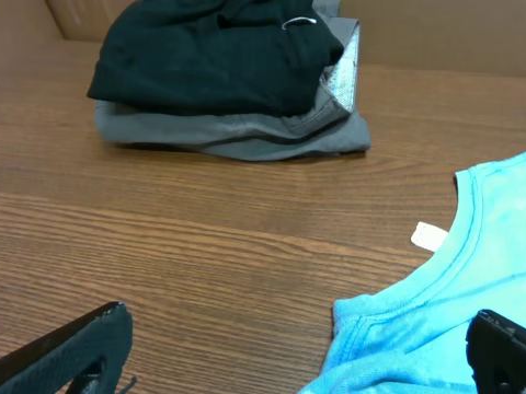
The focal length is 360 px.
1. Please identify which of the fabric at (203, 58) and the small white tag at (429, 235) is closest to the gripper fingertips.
It would be the small white tag.
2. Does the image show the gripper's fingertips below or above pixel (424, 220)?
In the image, the gripper's fingertips are below pixel (424, 220).
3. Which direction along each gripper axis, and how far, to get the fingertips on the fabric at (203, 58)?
It's 9.1 cm to the left, 4.4 cm up and 27.6 cm forward in the gripper's frame.
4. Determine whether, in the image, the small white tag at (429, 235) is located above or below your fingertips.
In the image, the small white tag at (429, 235) is above the fingertips.
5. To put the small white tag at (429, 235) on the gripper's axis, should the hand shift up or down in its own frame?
You'd move down.
